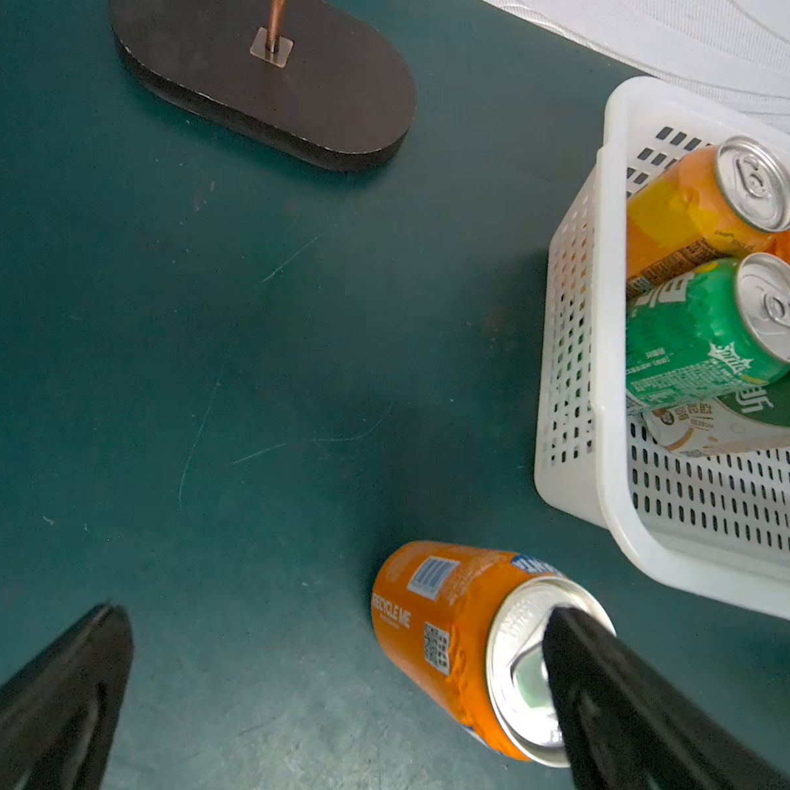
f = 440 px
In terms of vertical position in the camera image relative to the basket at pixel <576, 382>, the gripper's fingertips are further down.
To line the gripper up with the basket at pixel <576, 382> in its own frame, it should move 13.5 cm right and 2.5 cm down.
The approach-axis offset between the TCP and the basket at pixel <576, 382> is 16.1 cm.
